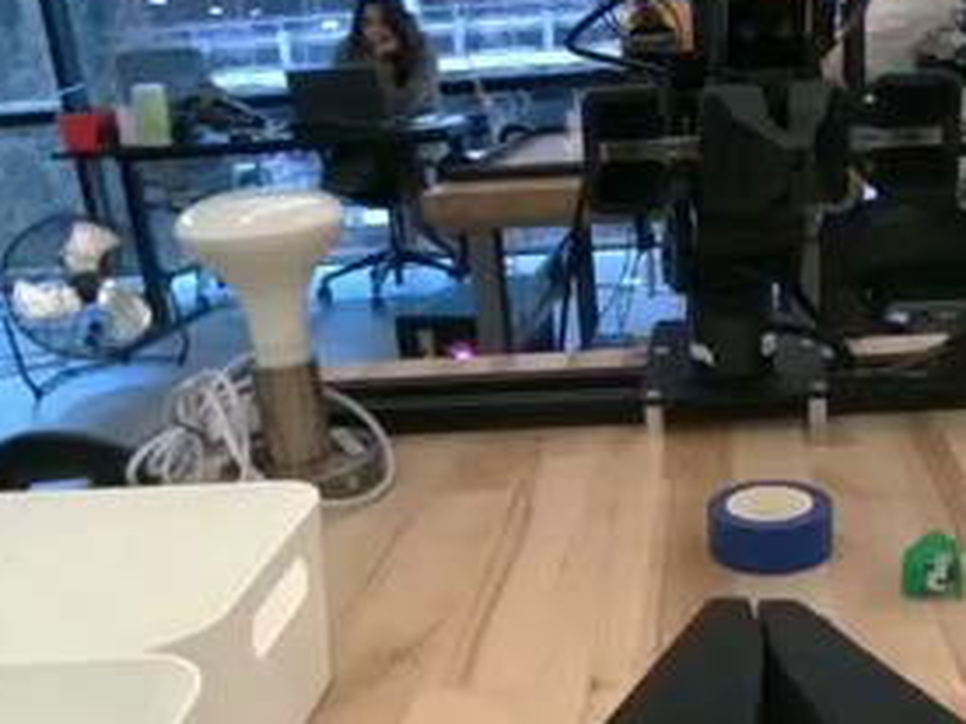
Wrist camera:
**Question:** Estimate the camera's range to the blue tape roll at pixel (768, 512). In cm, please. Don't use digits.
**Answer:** Fifty-six centimetres.

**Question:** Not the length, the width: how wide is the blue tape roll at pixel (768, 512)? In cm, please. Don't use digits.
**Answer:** Six centimetres.

